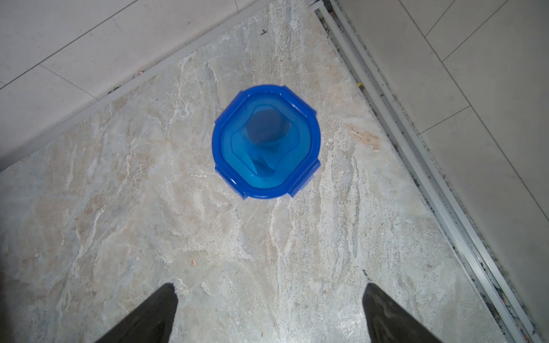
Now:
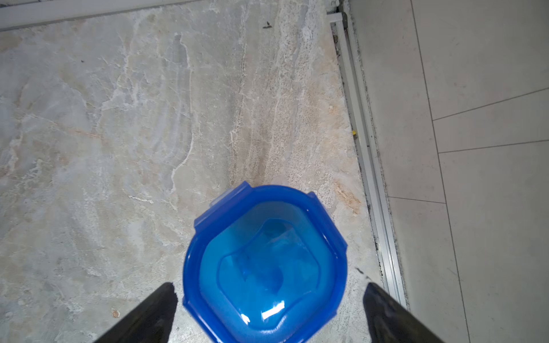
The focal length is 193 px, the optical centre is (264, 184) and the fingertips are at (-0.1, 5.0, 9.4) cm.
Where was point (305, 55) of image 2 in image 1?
[296, 39]
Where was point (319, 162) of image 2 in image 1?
[328, 114]
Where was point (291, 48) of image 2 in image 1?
[284, 39]
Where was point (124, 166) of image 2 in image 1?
[185, 155]
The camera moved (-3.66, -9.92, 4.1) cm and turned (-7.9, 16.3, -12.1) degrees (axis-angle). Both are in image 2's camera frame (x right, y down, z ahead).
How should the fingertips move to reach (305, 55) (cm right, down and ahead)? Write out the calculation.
Match in image 1: (296, 39)
Lens distortion: small, but non-square pixels can throw off triangulation
Depth by eye: about 24.7 cm
Right of the camera: about 5.2 cm
Down from the camera: about -15.5 cm
From the fingertips = (right, down, depth) - fingertips = (5.2, -15.5, 24.7) - (-0.1, 5.0, 9.4) = (5.3, -20.5, 15.3) cm
Between the fingers? no
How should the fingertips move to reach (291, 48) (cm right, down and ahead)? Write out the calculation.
Match in image 1: (284, 39)
Lens distortion: small, but non-square pixels can throw off triangulation
Depth by eye: about 24.4 cm
Right of the camera: about 3.4 cm
Down from the camera: about -16.2 cm
From the fingertips = (right, down, depth) - fingertips = (3.4, -16.2, 24.4) - (-0.1, 5.0, 9.4) = (3.5, -21.2, 15.0) cm
Between the fingers? no
